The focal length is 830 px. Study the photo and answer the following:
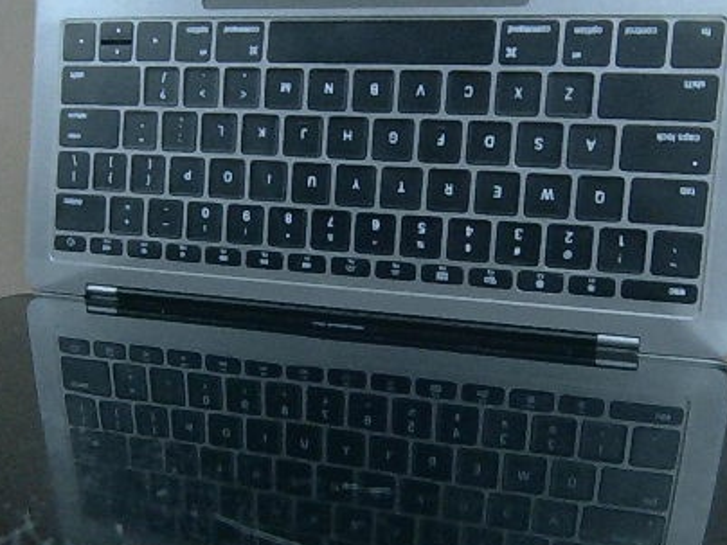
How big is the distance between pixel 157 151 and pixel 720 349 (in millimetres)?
240

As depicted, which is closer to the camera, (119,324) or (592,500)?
(592,500)

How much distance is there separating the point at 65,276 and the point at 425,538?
263mm

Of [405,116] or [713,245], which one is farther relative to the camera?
[405,116]

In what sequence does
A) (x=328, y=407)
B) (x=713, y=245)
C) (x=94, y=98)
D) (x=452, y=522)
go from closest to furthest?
(x=452, y=522), (x=328, y=407), (x=713, y=245), (x=94, y=98)

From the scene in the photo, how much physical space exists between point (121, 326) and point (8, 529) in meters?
0.170

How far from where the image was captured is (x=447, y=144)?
1.056 ft

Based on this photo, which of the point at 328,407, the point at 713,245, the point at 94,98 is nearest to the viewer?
the point at 328,407

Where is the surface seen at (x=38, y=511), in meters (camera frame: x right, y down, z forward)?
(-0.070, 0.052, 0.180)

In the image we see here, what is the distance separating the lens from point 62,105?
1.245ft

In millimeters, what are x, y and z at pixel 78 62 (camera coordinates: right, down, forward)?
(-126, -93, 376)

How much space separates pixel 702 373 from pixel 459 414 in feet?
0.326

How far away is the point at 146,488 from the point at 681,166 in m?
0.213

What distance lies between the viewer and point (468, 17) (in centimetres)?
32.0

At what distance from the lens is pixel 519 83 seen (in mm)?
313

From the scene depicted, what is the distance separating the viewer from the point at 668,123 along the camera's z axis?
0.297m

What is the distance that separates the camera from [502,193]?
1.035 feet

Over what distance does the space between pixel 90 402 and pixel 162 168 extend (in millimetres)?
141

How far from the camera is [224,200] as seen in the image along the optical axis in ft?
1.158

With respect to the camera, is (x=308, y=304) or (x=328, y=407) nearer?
(x=328, y=407)

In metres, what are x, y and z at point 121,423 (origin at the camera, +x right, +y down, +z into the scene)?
(-0.067, 0.042, 0.232)

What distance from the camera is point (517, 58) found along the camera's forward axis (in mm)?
313

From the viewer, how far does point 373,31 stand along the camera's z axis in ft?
1.088
